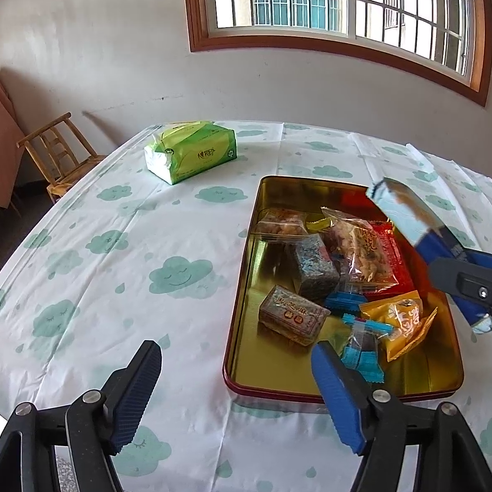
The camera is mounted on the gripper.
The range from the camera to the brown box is 7.6 inches.
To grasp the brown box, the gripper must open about 1.3 inches.
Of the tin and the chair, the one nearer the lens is the tin.
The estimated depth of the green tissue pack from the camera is 14.2 inches.
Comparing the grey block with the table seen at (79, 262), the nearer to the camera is the grey block.
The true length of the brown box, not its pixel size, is 2.0 inches.
